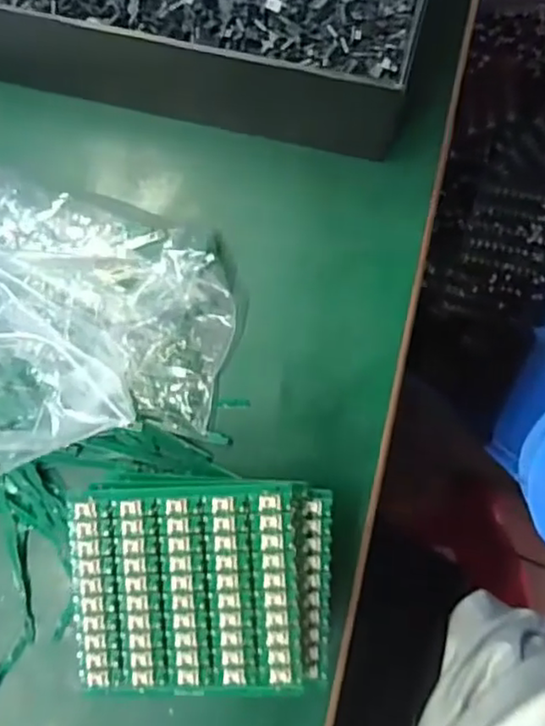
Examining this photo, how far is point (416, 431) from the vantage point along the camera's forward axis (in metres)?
0.837

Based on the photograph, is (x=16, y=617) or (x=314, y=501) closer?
(x=314, y=501)

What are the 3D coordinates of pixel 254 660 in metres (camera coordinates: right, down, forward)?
(-0.007, 0.115, 0.254)

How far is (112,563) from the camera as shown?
0.258 metres

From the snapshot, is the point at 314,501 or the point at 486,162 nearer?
the point at 314,501

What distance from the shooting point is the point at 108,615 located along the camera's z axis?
259 mm

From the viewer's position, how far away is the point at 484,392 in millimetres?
660

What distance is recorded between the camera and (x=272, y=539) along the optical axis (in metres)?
0.249

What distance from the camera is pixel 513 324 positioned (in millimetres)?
627

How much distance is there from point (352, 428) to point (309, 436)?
0.065 ft

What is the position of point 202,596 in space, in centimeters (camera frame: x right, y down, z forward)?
(-2.7, 9.1, 25.5)

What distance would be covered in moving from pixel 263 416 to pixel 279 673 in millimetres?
105

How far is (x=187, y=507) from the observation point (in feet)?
0.827

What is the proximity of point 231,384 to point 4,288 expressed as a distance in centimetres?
10.4

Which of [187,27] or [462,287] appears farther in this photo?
[462,287]

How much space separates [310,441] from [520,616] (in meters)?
0.327

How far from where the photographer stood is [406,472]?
84.4cm

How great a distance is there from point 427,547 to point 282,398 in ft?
1.998

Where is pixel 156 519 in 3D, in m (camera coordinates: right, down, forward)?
(-0.045, 0.061, 0.255)

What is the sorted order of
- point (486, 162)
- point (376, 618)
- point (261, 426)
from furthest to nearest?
1. point (376, 618)
2. point (486, 162)
3. point (261, 426)

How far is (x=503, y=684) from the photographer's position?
0.453 m

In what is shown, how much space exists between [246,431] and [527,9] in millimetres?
568

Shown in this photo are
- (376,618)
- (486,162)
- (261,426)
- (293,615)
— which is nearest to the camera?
(293,615)
